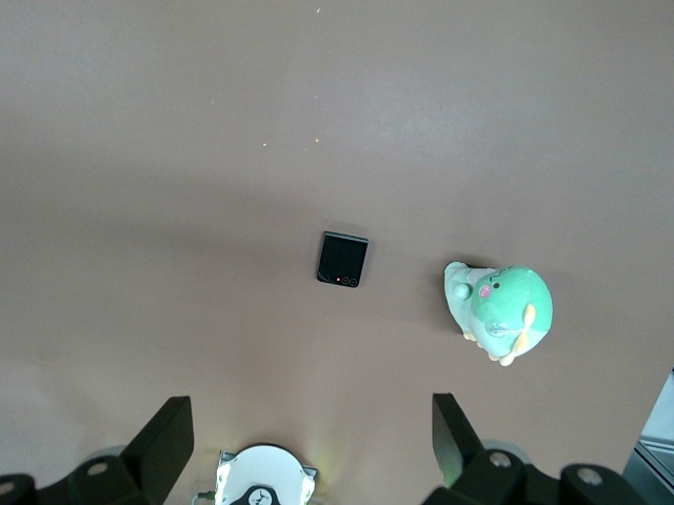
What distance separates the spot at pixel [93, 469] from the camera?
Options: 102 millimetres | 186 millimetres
102 millimetres
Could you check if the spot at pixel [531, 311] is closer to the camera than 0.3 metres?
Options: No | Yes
No
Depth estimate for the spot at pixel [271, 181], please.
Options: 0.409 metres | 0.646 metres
0.646 metres
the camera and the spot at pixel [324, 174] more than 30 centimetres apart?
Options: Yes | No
Yes
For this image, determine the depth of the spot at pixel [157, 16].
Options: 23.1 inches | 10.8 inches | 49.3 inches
23.1 inches
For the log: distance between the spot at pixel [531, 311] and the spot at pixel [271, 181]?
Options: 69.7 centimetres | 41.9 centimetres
41.9 centimetres
